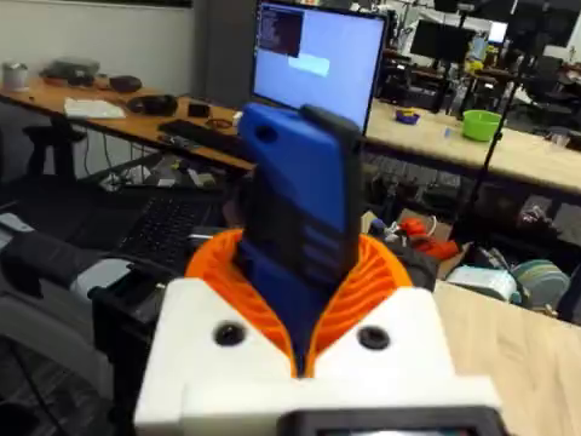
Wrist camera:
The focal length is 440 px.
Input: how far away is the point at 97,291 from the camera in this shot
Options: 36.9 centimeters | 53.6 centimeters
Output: 36.9 centimeters
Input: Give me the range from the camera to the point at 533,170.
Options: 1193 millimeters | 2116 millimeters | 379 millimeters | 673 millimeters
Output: 2116 millimeters
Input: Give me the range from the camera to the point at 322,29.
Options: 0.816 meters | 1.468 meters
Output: 1.468 meters
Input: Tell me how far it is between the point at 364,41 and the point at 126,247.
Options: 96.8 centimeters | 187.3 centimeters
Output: 96.8 centimeters
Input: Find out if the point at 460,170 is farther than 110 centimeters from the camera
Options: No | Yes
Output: Yes
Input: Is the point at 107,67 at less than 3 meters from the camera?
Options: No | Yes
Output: Yes
